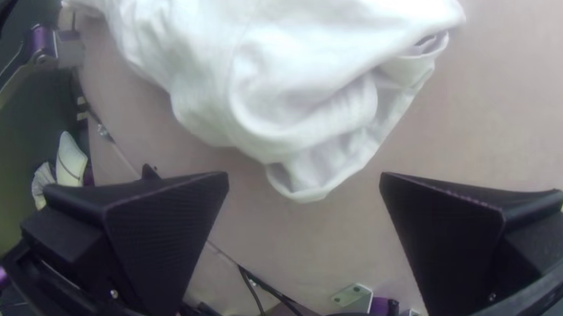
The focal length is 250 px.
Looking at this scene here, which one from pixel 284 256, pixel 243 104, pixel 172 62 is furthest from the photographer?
pixel 284 256

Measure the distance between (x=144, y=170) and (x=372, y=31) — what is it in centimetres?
35.2

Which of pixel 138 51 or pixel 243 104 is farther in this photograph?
pixel 138 51

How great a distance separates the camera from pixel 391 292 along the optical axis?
0.776ft

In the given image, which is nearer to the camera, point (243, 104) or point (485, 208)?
point (485, 208)

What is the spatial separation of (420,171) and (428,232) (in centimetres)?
11.7

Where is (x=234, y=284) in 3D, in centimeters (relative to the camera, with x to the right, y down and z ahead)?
(-8.1, 21.1, 36.3)

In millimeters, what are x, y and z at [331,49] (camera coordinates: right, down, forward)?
(21, -46, 97)

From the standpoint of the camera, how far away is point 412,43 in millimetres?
95

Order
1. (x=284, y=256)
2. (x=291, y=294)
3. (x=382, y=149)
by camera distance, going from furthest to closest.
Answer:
(x=291, y=294) → (x=284, y=256) → (x=382, y=149)

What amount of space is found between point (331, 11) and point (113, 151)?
443 millimetres

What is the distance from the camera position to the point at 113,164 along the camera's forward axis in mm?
401

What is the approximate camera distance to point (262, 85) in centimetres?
10.5

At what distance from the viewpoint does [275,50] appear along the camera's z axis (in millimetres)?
101

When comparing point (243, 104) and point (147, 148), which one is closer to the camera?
point (243, 104)

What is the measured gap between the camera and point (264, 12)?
0.329ft

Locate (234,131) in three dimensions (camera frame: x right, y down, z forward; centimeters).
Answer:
(-2.4, -1.3, 12.2)

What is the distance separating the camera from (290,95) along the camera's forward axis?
4.09 inches

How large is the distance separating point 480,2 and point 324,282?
31.6cm

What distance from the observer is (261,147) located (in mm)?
120

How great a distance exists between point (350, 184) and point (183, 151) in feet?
0.624

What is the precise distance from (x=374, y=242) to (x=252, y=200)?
12.9 centimetres

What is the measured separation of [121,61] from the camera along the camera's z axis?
0.281 metres
